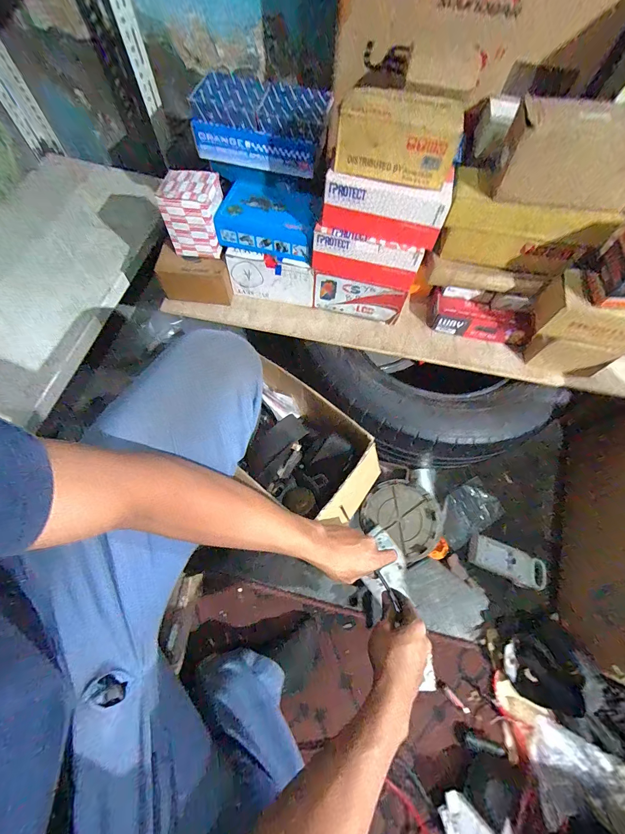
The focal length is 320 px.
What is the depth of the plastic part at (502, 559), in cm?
65.2
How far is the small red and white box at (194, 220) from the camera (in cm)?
57.4
